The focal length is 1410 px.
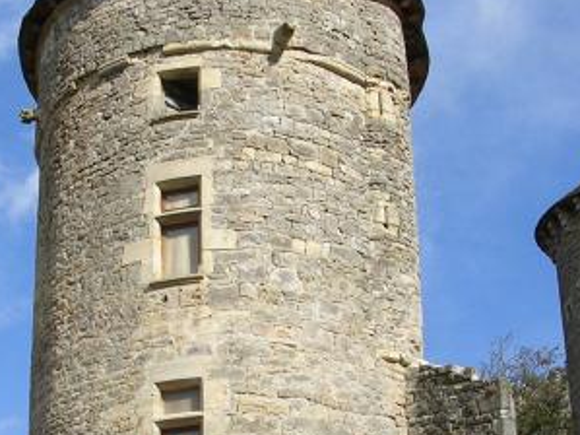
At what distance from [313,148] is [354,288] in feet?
4.92

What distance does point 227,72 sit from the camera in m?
14.4

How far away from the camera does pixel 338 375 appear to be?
1354cm

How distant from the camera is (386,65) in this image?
15.7 meters

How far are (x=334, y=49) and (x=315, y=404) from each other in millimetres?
3986

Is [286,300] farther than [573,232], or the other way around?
[573,232]

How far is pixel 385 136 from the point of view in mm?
15212

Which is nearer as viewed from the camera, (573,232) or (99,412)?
(99,412)

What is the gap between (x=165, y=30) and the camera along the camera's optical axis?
14.7m

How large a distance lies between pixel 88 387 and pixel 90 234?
1635 millimetres

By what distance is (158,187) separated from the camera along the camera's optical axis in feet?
46.2

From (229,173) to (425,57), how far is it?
13.6ft

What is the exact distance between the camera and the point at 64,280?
14378mm

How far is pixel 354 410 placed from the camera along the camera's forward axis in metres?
13.5

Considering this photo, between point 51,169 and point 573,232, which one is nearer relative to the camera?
point 51,169

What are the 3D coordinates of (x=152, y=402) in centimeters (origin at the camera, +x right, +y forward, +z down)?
(-129, 1316, 174)

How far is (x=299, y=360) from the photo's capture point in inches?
526

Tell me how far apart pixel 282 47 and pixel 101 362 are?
3755mm

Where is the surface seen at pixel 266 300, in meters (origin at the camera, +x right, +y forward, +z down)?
(-0.22, 13.46, 0.79)

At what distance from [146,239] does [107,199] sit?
0.76 meters

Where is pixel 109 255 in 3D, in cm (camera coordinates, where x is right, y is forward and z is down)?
(-181, 1404, 38)
